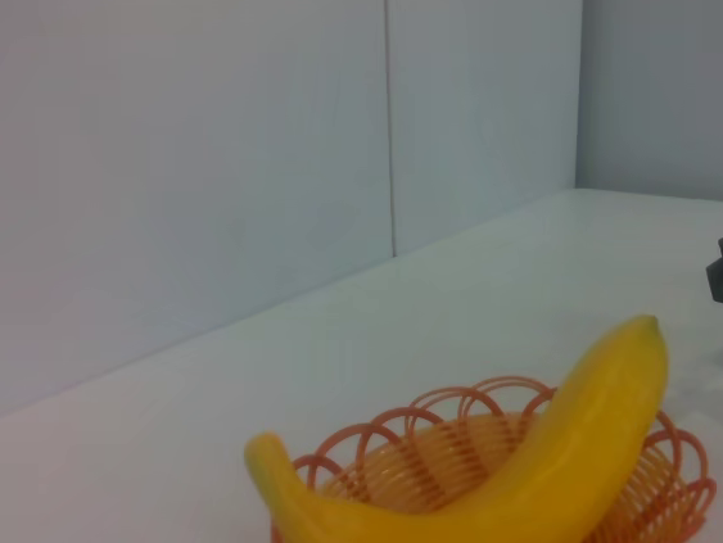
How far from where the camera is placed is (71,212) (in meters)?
0.457

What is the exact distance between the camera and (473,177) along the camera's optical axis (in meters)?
0.777

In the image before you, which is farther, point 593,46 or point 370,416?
point 593,46

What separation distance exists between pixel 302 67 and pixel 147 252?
7.04 inches

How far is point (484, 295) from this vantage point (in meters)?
0.603

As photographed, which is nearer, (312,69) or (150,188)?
(150,188)

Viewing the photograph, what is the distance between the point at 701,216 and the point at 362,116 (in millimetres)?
385

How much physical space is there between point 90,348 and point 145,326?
1.57 inches

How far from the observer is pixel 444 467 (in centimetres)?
32.9

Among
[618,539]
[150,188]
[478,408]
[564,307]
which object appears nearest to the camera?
[618,539]

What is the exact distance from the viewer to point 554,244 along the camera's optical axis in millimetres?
727

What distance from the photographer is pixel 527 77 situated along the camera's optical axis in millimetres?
815

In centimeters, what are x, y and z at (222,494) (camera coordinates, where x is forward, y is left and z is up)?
(36.6, 6.5, -10.5)

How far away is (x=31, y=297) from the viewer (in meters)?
0.450

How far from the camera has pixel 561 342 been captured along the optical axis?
20.14 inches

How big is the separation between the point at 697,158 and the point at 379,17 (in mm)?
431

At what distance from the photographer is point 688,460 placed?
368 millimetres

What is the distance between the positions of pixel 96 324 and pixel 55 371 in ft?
0.121

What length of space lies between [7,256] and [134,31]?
0.149 meters

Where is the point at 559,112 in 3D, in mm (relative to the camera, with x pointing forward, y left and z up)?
(882, -221, 178)

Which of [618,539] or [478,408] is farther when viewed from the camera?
[478,408]

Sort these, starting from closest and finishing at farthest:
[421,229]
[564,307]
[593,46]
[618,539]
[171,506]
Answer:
[618,539]
[171,506]
[564,307]
[421,229]
[593,46]

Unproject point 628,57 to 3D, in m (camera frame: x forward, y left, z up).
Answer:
(0.876, -0.295, 0.237)
